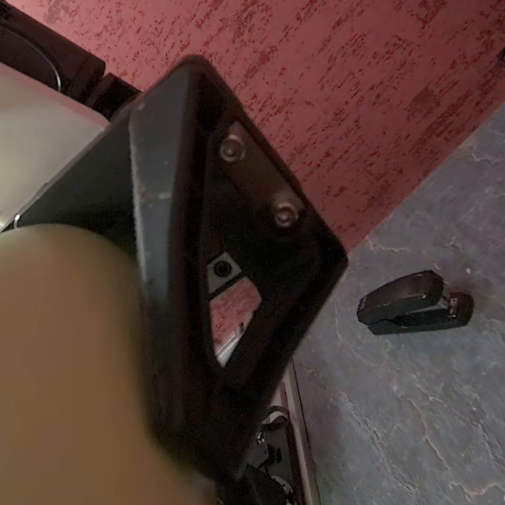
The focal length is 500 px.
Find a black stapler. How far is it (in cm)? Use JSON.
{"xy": [413, 304], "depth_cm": 44.6}
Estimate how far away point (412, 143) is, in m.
0.645
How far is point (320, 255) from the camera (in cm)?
12.5
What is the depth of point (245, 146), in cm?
12.0
